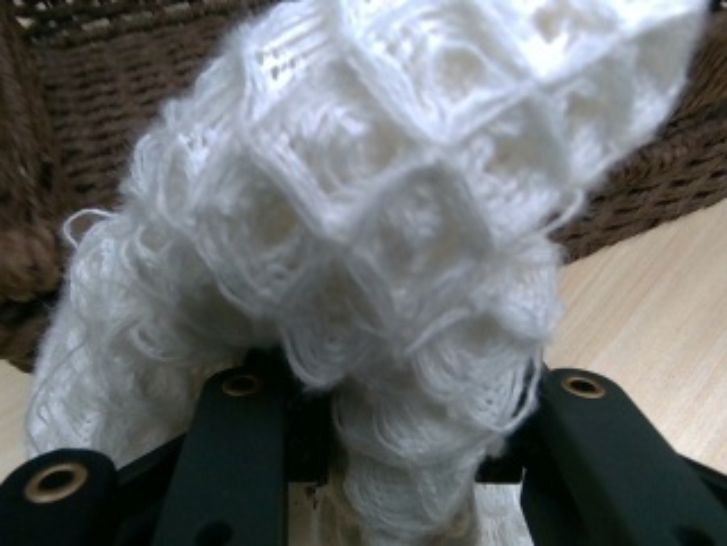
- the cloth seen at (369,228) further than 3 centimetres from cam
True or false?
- True
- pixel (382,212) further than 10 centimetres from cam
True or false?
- False
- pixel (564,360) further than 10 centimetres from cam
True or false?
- True
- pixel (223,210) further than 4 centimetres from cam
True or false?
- True
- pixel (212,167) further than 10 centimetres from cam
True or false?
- False
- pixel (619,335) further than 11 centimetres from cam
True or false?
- True
